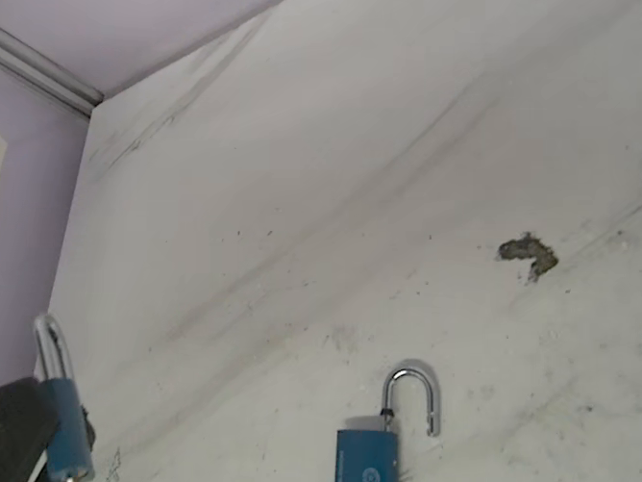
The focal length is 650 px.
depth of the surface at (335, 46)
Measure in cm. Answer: Estimated at 54.5 cm.
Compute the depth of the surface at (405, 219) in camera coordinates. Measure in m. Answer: That's 0.449 m.
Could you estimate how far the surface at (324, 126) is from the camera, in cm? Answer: About 52.5 cm.
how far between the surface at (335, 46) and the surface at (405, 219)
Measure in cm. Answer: Looks like 17.2 cm.
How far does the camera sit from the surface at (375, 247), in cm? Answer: 45.7 cm from the camera.
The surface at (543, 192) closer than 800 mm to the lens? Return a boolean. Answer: True
